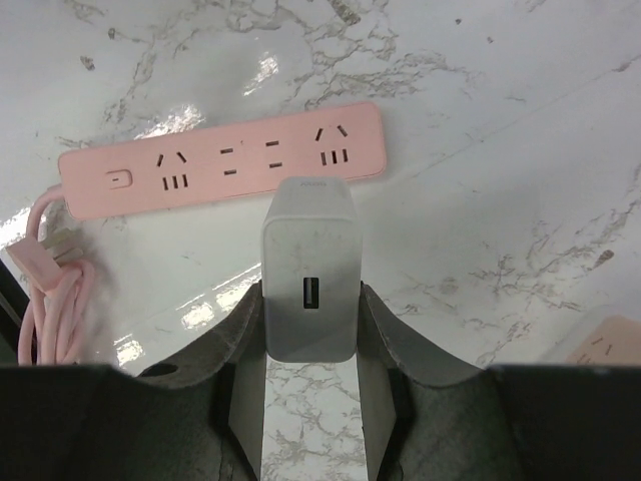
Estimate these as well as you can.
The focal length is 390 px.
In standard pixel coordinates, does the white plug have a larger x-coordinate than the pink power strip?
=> yes
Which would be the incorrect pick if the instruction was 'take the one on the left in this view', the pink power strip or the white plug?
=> the white plug
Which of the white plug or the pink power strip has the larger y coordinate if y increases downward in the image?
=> the white plug
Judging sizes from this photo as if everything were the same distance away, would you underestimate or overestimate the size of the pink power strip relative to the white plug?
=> underestimate
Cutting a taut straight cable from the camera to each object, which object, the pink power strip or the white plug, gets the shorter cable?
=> the white plug
